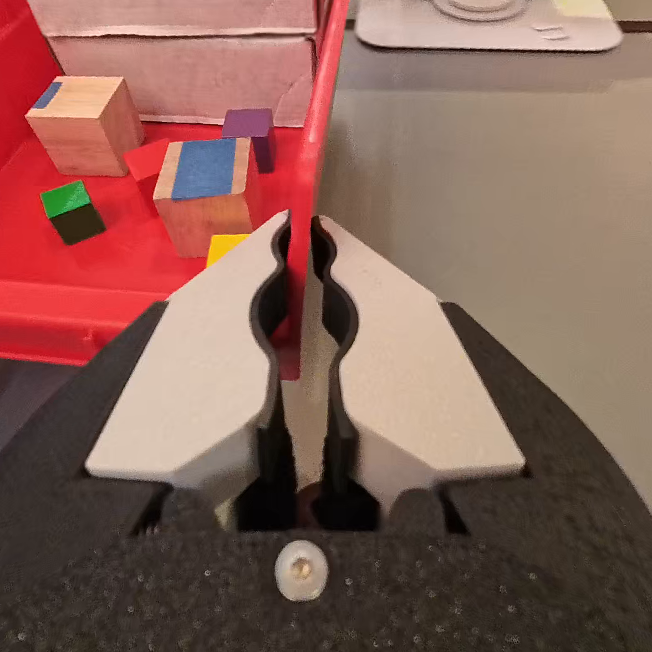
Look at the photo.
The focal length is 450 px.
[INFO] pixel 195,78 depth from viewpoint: 23.3cm
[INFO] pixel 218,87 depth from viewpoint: 23.7cm
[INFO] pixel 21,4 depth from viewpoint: 23.5cm
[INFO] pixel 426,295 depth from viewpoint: 9.8cm
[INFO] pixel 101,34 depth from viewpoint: 21.4cm
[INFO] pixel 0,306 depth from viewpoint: 13.5cm
